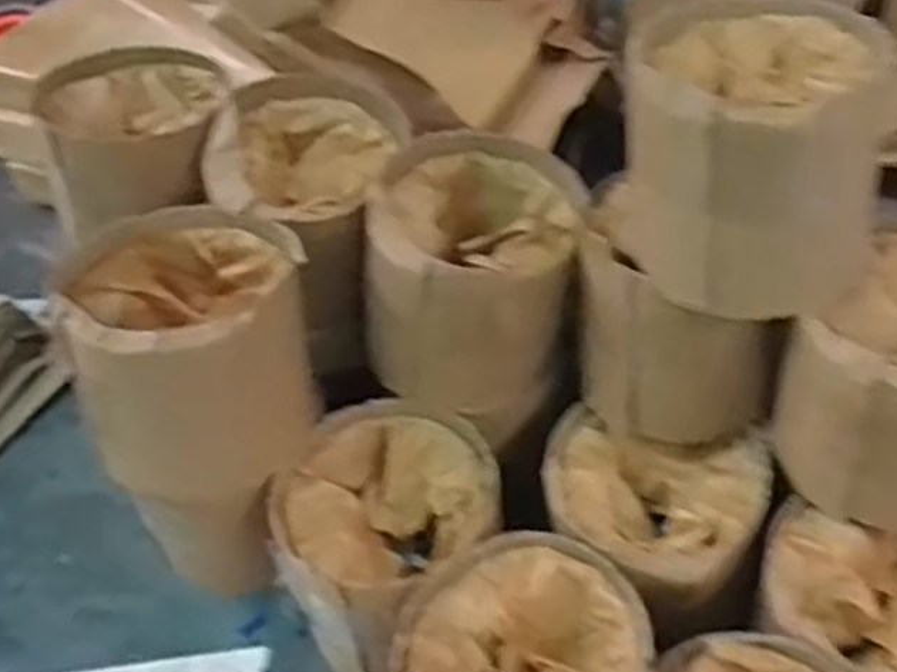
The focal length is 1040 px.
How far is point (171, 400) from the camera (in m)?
0.532
